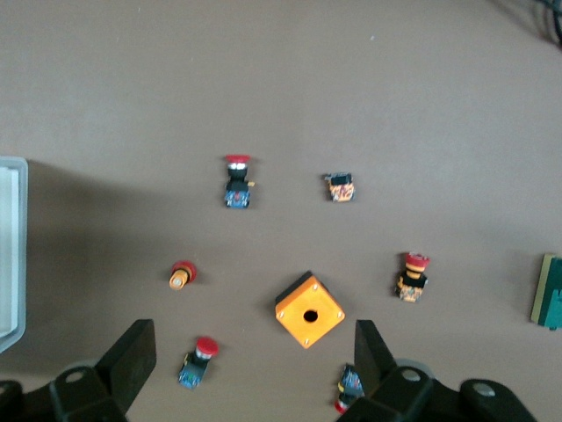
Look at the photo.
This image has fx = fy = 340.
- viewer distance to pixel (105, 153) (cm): 51
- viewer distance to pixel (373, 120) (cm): 52
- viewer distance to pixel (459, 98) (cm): 53
